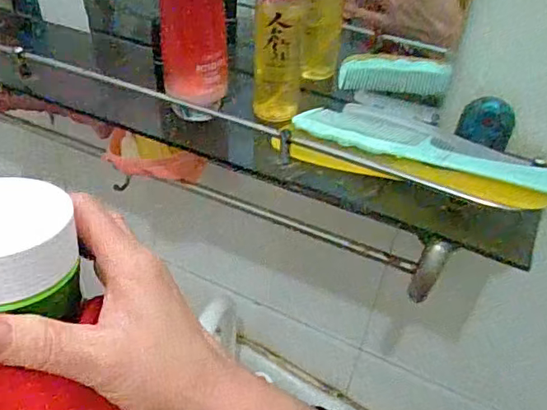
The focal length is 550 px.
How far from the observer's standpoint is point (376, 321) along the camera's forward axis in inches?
24.99

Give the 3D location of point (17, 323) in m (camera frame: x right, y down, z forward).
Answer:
(-0.105, 0.049, 0.222)

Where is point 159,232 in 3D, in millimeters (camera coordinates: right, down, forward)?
(-150, 37, 716)

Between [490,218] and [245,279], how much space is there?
38.9 centimetres

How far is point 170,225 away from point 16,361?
0.491 m

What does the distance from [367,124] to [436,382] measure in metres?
0.356

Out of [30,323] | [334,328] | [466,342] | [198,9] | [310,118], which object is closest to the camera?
[30,323]

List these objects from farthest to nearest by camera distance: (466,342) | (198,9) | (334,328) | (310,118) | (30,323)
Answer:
(334,328)
(466,342)
(310,118)
(198,9)
(30,323)

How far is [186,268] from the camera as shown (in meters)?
0.726

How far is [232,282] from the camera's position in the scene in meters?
0.715

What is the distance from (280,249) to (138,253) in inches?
15.86

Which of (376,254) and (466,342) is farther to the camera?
(466,342)

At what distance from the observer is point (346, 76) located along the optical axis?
0.503 metres

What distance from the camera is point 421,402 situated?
66.7cm

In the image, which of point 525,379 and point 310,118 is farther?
point 525,379

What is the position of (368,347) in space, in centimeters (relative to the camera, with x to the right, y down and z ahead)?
(11.5, 17.3, 65.9)

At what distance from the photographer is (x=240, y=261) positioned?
0.701 meters

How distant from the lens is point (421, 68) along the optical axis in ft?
1.508

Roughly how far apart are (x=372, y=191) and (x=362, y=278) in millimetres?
241

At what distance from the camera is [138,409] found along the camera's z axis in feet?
0.830

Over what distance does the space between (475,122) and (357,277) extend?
0.245 metres

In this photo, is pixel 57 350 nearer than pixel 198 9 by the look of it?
Yes

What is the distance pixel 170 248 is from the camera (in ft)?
2.367
